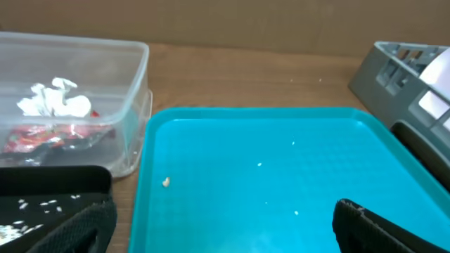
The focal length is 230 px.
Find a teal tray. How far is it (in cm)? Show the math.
Location: (267, 161)
Edge pixels: (138, 180), (435, 180)
Size in the image = 435 − 138 = 297 px
Actual size ≈ 41.4 cm
Distance = focal length × actual size / size in the image = 230 × 41.4 / 297 = 32.1 cm
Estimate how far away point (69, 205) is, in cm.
25.6
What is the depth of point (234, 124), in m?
0.388
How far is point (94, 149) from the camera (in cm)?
24.0
